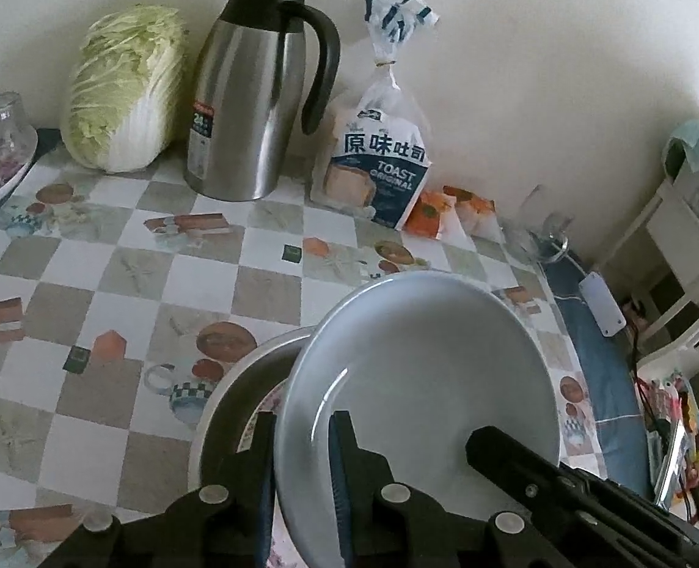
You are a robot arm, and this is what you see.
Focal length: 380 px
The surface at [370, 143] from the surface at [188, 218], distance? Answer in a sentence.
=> The surface at [370, 143] and the surface at [188, 218] sit about 223 mm from each other.
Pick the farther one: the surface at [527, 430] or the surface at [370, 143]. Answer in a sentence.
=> Looking at the surface at [527, 430] and the surface at [370, 143], the one further back is the surface at [370, 143].
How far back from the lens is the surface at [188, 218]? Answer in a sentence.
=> The z-distance from the camera to the surface at [188, 218] is 393 mm.
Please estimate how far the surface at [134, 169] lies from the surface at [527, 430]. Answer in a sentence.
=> distance from the surface at [134, 169] to the surface at [527, 430] is roughly 478 mm
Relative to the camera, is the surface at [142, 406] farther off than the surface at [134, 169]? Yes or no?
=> No.
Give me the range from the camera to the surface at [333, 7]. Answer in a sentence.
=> The surface at [333, 7] sits 382 mm from the camera.
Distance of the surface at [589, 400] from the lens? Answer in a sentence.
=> The surface at [589, 400] has a depth from the camera of 444 mm.
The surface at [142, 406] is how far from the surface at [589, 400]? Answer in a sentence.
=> Taking depth into account, the surface at [589, 400] and the surface at [142, 406] are 555 mm apart.
